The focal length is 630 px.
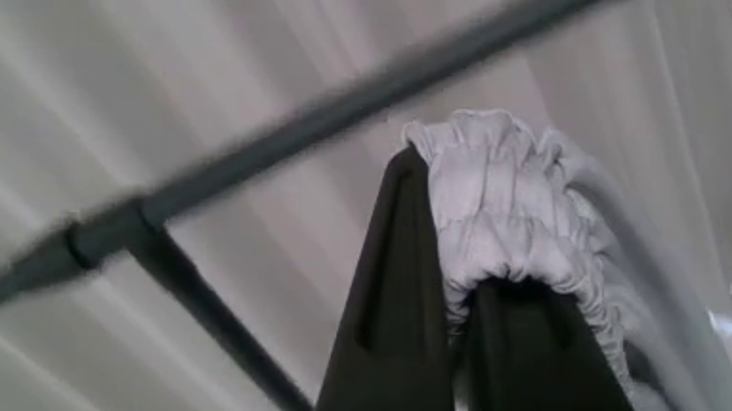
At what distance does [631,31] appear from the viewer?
3.260 ft

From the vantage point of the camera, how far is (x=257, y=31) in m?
0.939

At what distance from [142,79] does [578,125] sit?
0.732m

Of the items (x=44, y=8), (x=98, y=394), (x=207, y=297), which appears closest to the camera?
(x=207, y=297)

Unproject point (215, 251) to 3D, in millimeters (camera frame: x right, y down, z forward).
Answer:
(-268, 81, 1126)

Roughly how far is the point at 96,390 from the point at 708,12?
4.370ft

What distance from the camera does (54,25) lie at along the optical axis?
0.894 m

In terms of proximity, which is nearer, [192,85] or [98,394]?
[192,85]

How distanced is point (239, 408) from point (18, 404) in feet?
1.425

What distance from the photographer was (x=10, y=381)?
122.5 centimetres

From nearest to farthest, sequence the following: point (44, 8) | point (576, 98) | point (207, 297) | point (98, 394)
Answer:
point (207, 297) → point (44, 8) → point (576, 98) → point (98, 394)

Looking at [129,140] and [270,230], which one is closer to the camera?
[129,140]

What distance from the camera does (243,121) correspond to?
39.69 inches

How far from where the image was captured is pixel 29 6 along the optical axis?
0.875m

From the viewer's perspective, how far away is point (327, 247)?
3.857ft

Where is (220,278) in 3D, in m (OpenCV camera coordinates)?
(-0.261, 0.131, 1.139)

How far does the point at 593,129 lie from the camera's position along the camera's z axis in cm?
109.2

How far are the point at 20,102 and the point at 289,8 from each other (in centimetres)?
43.2

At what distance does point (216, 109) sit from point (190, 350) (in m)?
0.530

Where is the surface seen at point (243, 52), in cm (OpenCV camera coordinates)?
(-18.7, -23.6, 95.3)

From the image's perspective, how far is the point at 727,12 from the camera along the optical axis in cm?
98.6

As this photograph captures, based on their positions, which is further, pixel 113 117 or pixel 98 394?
pixel 98 394

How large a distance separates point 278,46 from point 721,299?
1.069 m
